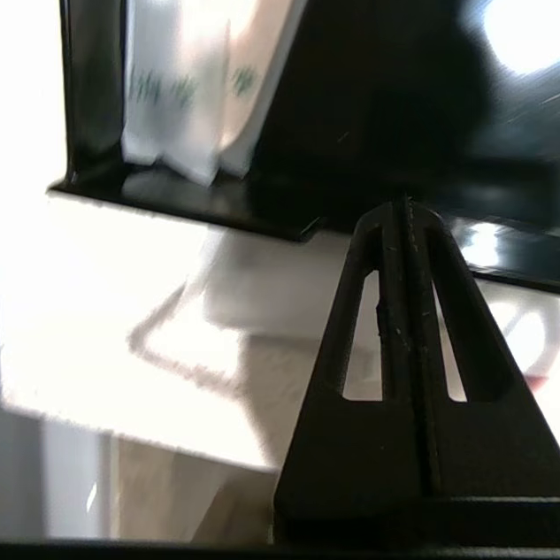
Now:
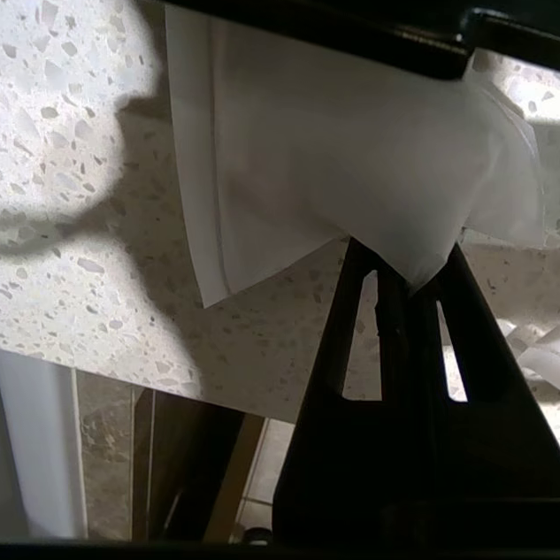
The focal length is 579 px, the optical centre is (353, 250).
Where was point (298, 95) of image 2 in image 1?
[267, 244]
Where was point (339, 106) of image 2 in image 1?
[287, 249]
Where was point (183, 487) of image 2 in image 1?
out of view
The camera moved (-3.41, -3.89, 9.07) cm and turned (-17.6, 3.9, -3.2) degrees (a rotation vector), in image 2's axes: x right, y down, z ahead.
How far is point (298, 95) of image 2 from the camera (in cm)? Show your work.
In image 1: (267, 244)
Lens distortion: small
Corrected for the turn = (267, 244) rotated by (17.6, -3.9, 3.2) degrees = (226, 52)
Disparity in x = 226 - 298 = -72 px
Pixels from centre = 226 - 353 = -127 px
Depth = (focal length * move right - pixels from centre * move ahead) / disparity = (579 * (-3.41) - (-127) * 9.07) / (-72) = (-1974.39 - (-1151.89)) / (-72) = -822.5 / (-72) = 11.4 cm
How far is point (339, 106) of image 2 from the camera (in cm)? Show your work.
In image 1: (287, 249)
Lens distortion: small
Corrected for the turn = (287, 249) rotated by (17.6, -3.9, 3.2) degrees = (247, 59)
Disparity in x = 247 - 339 = -92 px
Pixels from centre = 247 - 353 = -106 px
Depth = (focal length * move right - pixels from centre * move ahead) / disparity = (579 * (-3.41) - (-106) * 9.07) / (-92) = (-1974.39 - (-961.42)) / (-92) = -1012.97 / (-92) = 11.0 cm
